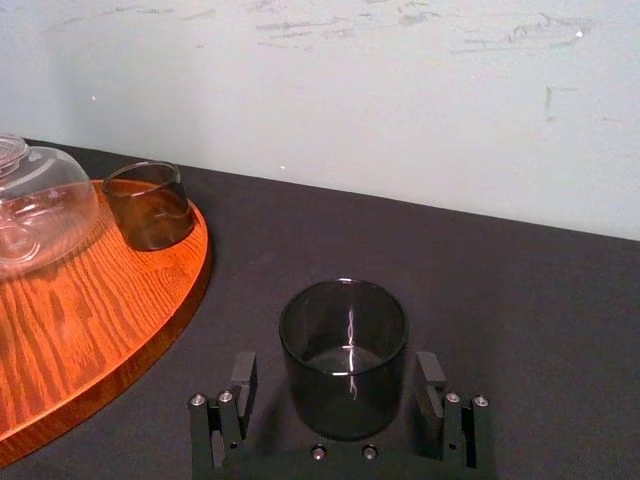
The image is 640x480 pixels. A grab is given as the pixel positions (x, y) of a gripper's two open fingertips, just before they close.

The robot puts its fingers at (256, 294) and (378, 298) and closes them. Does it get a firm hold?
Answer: No

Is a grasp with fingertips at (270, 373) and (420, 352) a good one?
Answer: Yes

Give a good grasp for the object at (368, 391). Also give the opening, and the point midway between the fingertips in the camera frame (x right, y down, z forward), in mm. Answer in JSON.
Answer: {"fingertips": [[265, 360], [425, 355]], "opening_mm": 88, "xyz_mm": [12, 62, 217]}

